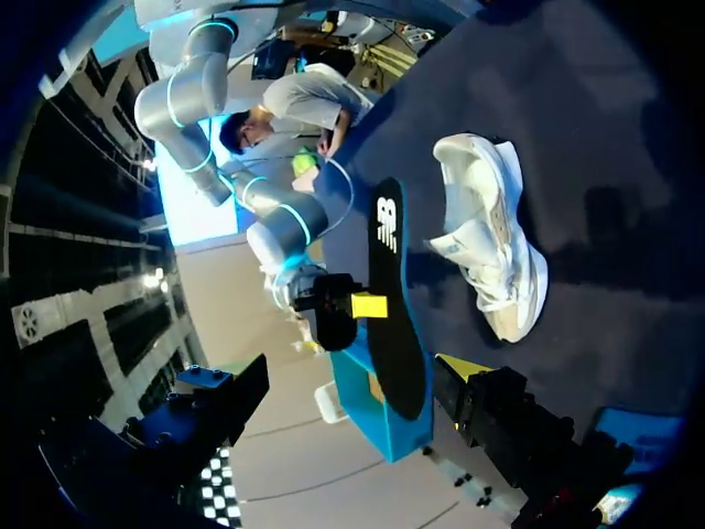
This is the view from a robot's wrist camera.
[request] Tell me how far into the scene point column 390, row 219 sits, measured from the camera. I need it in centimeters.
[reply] 22.5cm
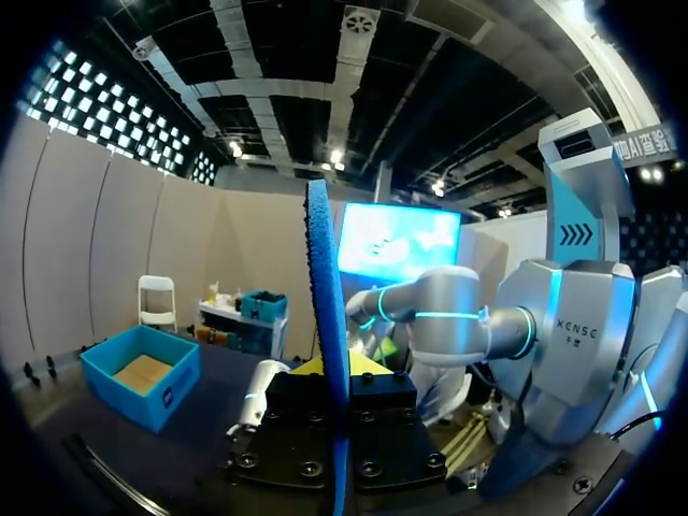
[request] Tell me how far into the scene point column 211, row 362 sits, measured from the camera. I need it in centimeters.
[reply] 79.3cm
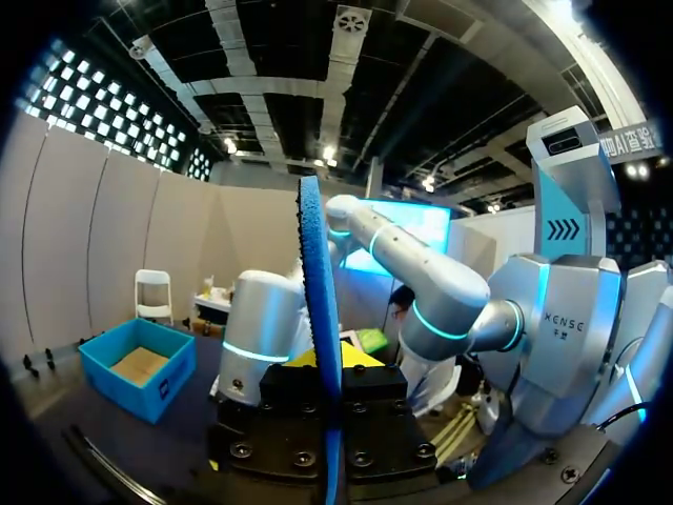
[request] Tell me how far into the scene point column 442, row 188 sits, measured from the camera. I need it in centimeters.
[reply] 732.0cm
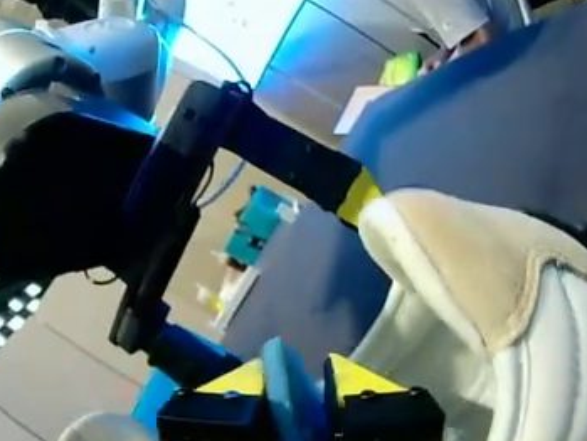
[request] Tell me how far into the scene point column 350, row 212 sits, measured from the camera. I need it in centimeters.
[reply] 12.6cm
